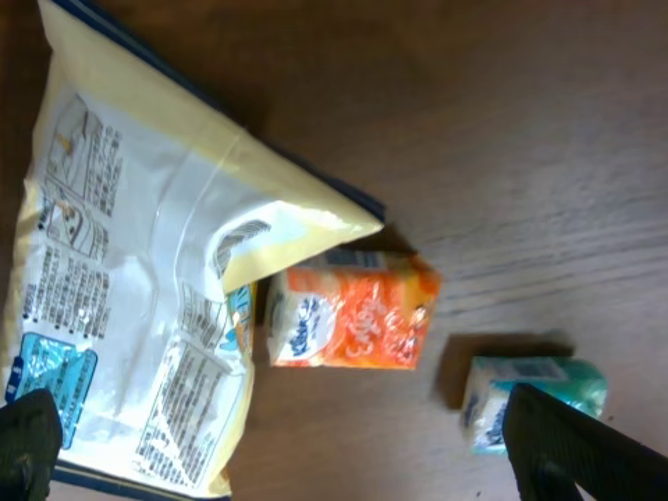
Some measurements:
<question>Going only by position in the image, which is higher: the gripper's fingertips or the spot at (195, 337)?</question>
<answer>The spot at (195, 337) is higher in the image.</answer>
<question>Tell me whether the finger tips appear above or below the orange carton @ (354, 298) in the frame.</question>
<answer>The finger tips appear below the orange carton @ (354, 298) in the frame.</answer>
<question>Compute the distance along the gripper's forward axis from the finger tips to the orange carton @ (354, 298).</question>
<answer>Around 10 centimeters forward.</answer>
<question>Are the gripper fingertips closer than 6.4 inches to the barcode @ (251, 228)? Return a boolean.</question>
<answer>True</answer>
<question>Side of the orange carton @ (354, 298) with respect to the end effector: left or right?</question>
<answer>Right, I think.</answer>
